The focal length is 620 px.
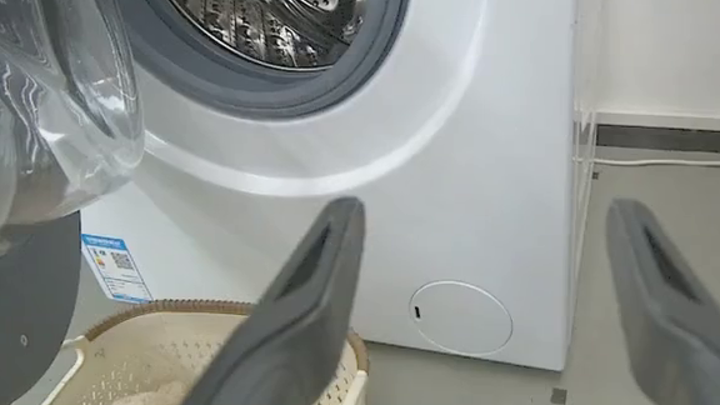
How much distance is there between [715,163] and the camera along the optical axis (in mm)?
964

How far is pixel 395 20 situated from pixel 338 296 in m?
0.45

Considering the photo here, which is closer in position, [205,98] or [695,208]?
[205,98]

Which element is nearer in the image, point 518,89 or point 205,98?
point 518,89

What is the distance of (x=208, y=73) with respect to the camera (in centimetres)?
64.1

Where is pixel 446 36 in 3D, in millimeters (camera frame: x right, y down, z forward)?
(71, -136, 495)

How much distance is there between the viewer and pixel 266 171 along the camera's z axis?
2.153ft

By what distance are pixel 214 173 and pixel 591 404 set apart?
0.47 meters

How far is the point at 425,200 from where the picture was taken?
579 mm

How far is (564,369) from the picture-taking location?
69.0cm

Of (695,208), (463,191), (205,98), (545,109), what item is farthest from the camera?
(695,208)

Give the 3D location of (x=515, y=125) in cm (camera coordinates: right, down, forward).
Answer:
(12.8, -6.4, 49.5)

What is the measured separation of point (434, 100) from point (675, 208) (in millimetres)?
562

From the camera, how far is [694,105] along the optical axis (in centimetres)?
95.0

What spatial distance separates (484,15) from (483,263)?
0.25 meters

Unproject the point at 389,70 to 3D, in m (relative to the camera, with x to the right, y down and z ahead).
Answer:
(0.026, -0.116, 0.536)

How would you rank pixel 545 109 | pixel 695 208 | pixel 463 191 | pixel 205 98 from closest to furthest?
pixel 545 109, pixel 463 191, pixel 205 98, pixel 695 208

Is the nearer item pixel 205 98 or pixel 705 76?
pixel 205 98

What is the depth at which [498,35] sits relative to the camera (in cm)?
45.6

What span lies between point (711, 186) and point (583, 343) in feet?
1.35

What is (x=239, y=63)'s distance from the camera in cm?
64.0

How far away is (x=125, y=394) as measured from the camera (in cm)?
67.9

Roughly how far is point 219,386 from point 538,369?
679 millimetres
